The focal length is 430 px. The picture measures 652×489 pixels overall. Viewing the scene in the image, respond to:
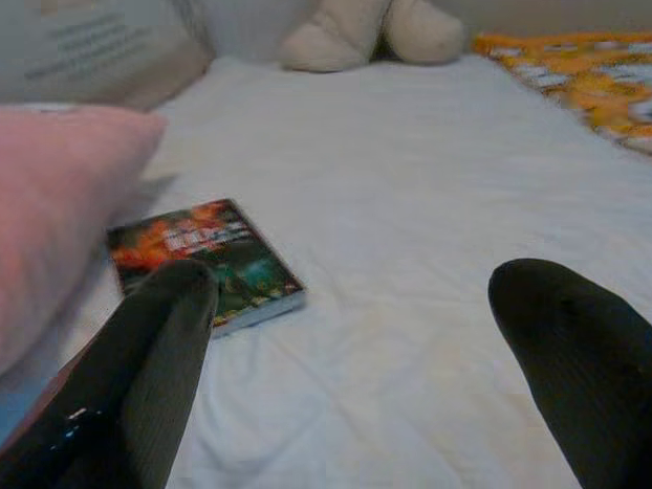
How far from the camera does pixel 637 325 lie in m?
0.069

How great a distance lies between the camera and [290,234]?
0.455 meters

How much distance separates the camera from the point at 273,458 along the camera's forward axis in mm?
258

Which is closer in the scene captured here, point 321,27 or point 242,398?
point 242,398

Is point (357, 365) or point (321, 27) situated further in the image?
point (321, 27)

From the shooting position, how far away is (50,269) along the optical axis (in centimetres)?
31.5

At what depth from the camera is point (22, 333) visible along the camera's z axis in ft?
0.917

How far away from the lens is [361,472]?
9.95 inches

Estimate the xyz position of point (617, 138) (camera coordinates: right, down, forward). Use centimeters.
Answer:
(43.1, -15.7, 63.4)

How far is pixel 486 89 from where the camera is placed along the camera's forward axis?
888 mm

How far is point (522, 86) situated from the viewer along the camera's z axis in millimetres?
898

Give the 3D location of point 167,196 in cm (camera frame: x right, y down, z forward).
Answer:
(-20.3, -6.1, 54.7)

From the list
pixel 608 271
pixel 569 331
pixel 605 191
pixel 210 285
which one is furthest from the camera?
pixel 605 191

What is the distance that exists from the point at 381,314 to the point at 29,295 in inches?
9.89

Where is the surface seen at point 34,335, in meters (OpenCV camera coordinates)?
(-0.205, 0.064, 0.301)

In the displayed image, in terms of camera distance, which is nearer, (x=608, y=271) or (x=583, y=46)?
(x=608, y=271)

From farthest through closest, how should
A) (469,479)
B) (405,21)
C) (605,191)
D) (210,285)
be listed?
(405,21) > (605,191) > (469,479) > (210,285)

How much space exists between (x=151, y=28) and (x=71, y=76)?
0.314 meters

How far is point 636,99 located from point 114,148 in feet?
2.771

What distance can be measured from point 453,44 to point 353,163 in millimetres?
666

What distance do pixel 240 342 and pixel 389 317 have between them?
0.387ft

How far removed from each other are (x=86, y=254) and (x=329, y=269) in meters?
0.217

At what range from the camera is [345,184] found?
55.5 centimetres
